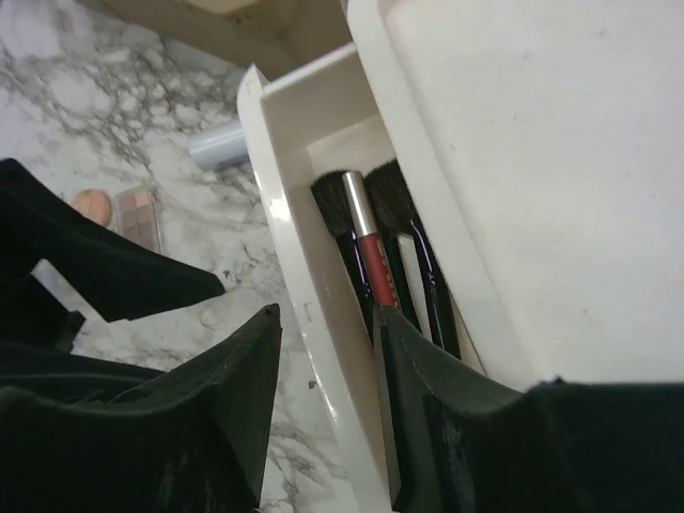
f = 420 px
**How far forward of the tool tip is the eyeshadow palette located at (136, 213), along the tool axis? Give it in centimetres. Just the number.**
28.7

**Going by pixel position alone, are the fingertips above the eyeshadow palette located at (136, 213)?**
no

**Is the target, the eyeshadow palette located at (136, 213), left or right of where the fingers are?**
left

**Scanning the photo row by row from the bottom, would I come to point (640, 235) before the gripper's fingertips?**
no

